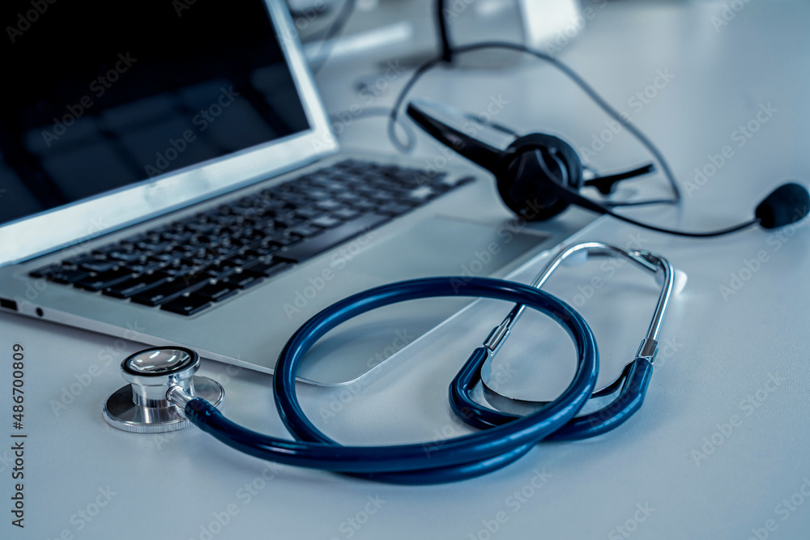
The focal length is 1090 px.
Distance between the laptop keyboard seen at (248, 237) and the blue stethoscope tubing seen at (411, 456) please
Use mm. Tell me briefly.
About 247 millimeters.
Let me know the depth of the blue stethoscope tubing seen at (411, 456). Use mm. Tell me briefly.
I'd say 365 millimeters.
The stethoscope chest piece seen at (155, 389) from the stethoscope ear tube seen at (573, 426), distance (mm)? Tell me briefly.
Estimated: 156 millimeters.
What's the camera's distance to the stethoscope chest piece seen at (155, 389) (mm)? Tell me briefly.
The depth is 412 millimeters.
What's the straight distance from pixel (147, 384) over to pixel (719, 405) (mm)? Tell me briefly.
They're about 217 millimeters apart.
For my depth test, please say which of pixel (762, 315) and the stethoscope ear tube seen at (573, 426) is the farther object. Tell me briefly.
Pixel (762, 315) is further.
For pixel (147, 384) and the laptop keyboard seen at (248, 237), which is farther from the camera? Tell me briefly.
I think the laptop keyboard seen at (248, 237).
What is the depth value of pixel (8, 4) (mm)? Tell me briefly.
Close to 579 millimeters.
